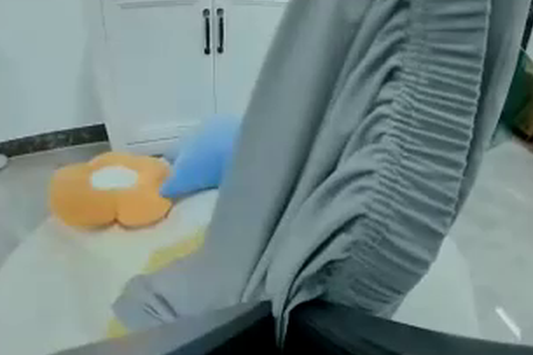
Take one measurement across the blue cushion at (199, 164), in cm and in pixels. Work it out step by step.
True size ≈ 21.3 cm
Edge pixels: (187, 195), (222, 114)
Size in the image = √((222 − 187)² + (195 − 114)²) = 88 px
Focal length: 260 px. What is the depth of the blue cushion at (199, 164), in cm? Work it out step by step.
Depth = focal length × true size ÷ size in the image = 260 × 21.3 ÷ 88 = 62.9 cm
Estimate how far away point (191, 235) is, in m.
0.517
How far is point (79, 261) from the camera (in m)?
0.401
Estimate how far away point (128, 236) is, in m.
0.484
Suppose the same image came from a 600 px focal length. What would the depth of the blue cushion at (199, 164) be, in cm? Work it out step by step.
Depth = focal length × true size ÷ size in the image = 600 × 21.3 ÷ 88 = 145.2 cm
